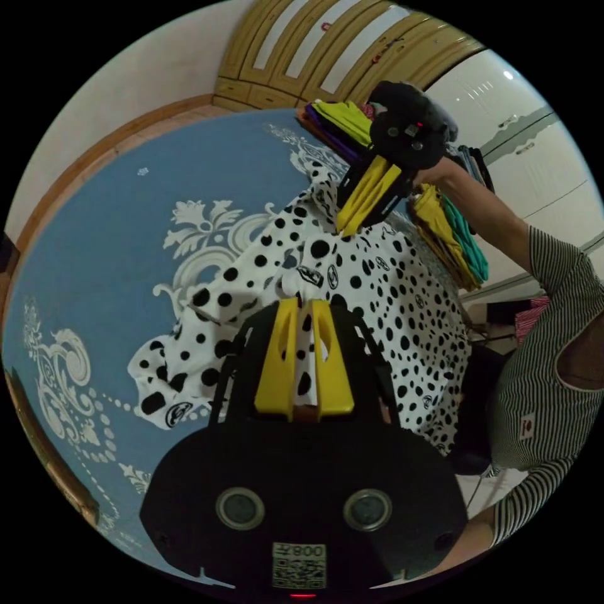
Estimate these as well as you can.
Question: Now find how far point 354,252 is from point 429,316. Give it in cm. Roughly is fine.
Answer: approx 27 centimeters

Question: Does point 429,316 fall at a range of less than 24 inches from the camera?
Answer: yes

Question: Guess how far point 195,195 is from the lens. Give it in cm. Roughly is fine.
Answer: Depth: 23 centimeters.

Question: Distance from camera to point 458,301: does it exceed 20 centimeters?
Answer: yes

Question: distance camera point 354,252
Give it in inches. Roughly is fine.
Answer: Looks like 13 inches.

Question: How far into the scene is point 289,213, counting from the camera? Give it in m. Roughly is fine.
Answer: Its depth is about 0.29 meters.

